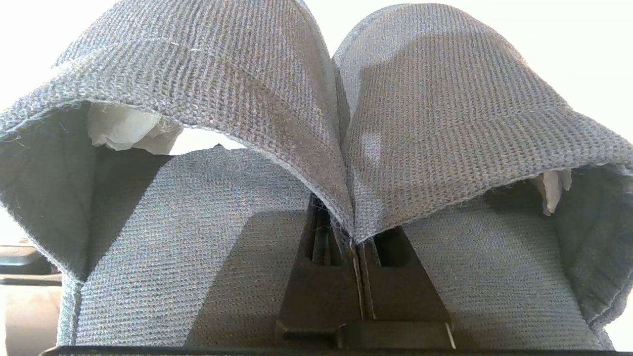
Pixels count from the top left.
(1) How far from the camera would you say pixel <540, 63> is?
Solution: 0.458 m
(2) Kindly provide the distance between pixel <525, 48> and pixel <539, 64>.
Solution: 0.033 m
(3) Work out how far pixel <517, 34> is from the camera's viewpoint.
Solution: 0.450 m
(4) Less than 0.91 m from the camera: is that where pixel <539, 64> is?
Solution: yep
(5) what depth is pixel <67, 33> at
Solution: 0.457 m
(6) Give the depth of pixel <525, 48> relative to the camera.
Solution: 0.454 m
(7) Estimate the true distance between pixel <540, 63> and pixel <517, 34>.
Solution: 0.055 m
